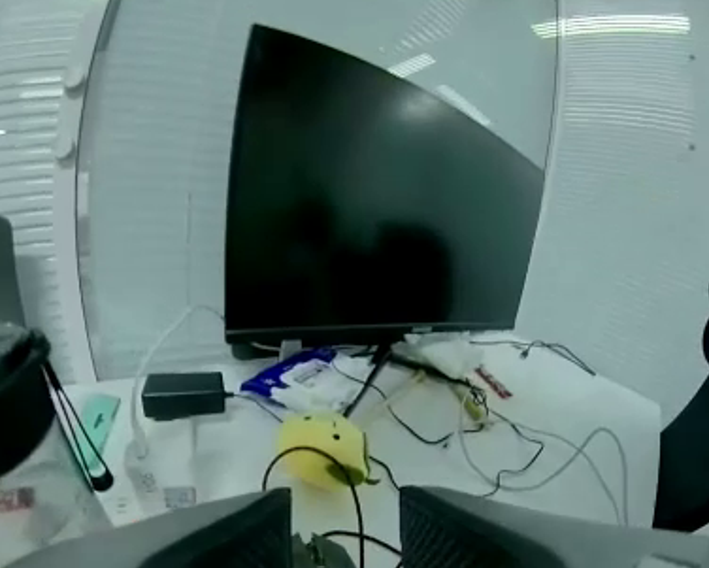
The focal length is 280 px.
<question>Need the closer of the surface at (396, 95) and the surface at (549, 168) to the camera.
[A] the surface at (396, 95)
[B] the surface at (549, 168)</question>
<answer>A</answer>
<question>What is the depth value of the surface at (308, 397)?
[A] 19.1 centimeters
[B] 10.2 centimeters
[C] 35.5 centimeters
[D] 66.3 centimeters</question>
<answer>C</answer>
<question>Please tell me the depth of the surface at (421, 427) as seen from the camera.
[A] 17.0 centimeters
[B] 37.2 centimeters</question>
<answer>B</answer>
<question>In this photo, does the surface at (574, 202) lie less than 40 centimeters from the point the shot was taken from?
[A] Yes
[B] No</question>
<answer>B</answer>
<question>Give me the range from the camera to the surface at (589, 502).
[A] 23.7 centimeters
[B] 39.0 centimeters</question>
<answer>A</answer>
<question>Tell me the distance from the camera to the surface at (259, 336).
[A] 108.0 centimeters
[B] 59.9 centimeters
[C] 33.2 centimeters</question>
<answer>C</answer>
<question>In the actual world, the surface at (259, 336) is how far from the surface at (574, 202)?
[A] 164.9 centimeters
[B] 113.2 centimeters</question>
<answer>B</answer>
